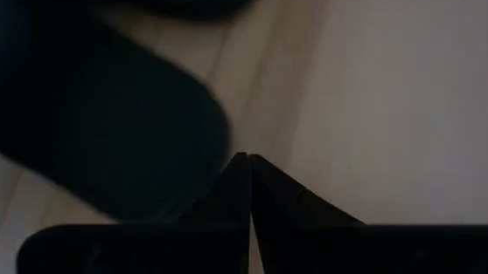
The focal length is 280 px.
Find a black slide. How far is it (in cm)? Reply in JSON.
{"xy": [89, 111], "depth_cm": 14.9}
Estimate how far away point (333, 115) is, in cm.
13.4
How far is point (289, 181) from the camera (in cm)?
8.1
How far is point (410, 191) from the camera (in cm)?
12.0
